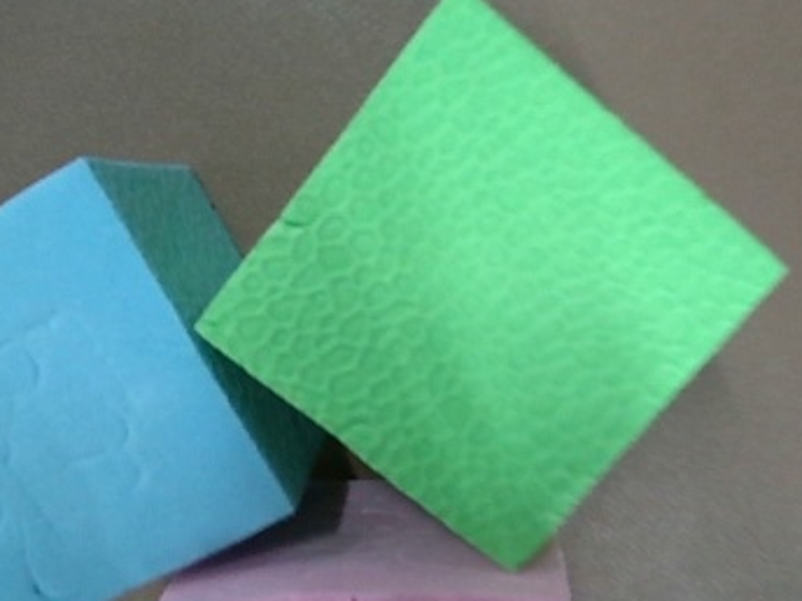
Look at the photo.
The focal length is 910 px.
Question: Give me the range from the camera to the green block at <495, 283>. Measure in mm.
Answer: 126 millimeters

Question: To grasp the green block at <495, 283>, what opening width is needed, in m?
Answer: 0.059 meters

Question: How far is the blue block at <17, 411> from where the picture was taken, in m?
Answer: 0.134 meters

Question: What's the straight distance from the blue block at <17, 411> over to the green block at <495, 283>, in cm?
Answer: 7.3 centimeters

